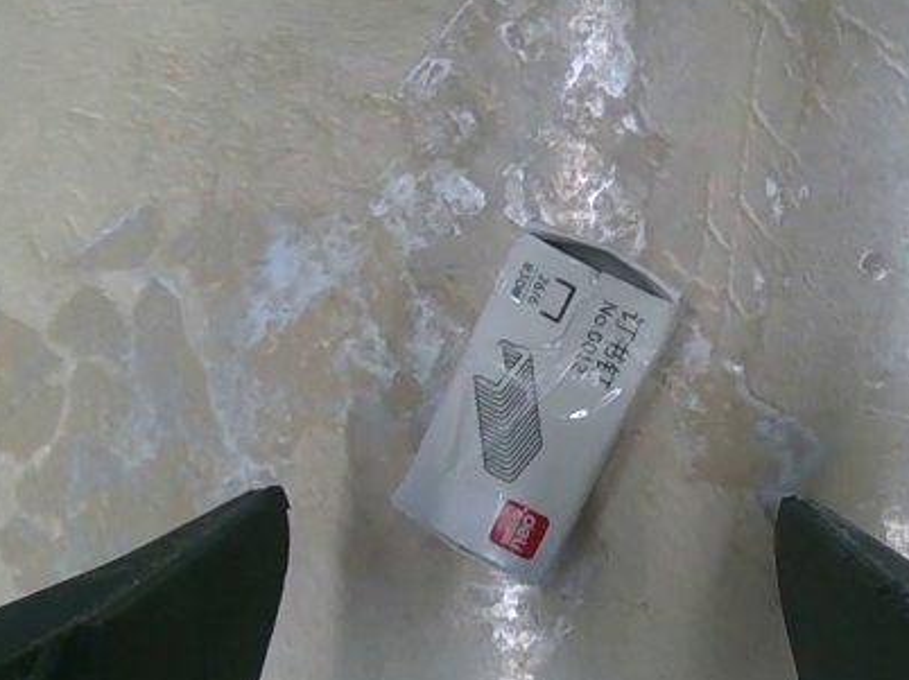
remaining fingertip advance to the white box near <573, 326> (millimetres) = 24
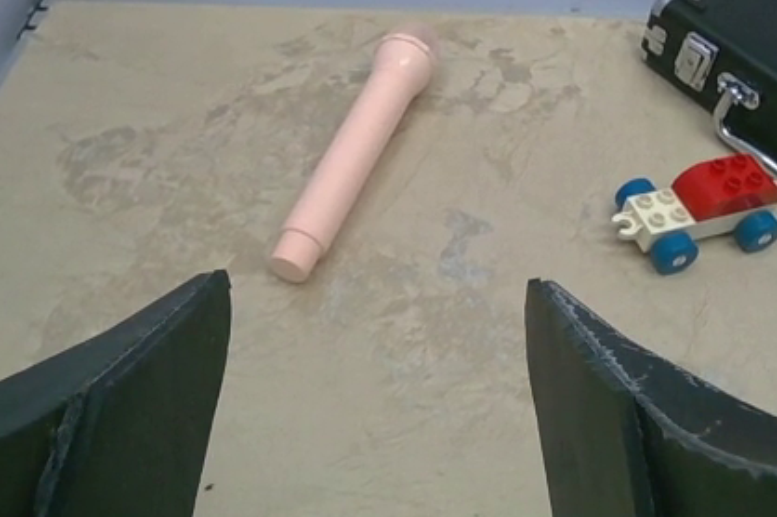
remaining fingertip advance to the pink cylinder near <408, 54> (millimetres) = 340
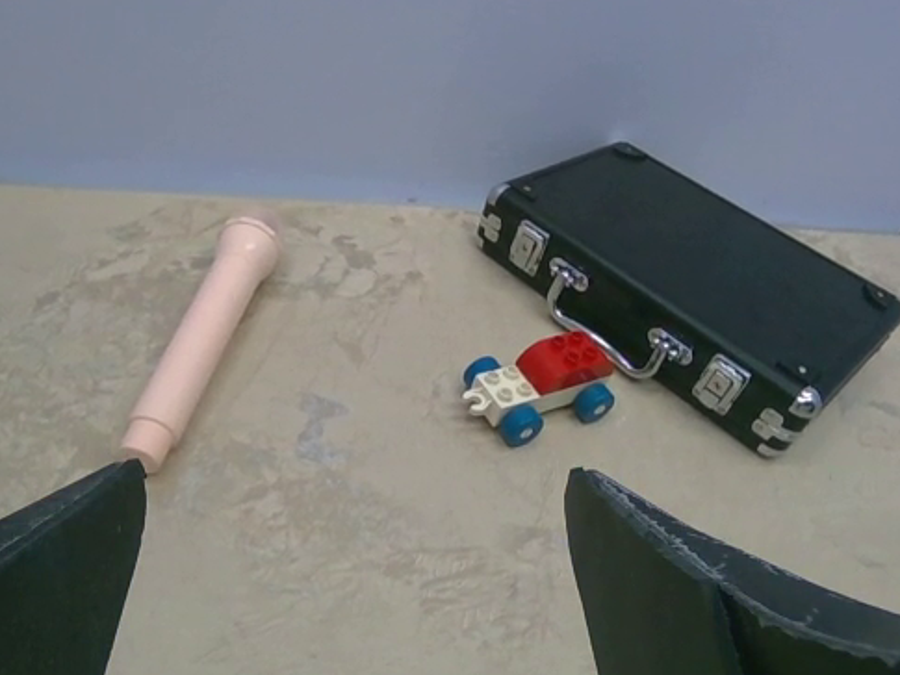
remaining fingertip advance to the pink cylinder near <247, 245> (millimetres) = 328
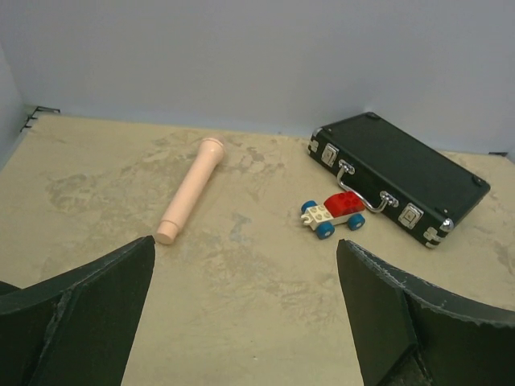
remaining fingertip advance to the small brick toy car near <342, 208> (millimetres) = 227
